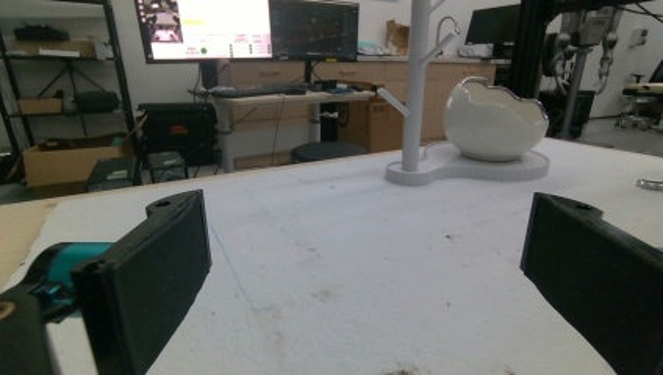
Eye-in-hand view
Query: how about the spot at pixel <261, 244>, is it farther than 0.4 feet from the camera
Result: Yes
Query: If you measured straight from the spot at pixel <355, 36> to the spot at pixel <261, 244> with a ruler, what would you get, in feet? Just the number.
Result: 6.3
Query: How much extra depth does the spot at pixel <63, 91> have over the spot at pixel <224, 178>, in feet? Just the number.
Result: 7.0
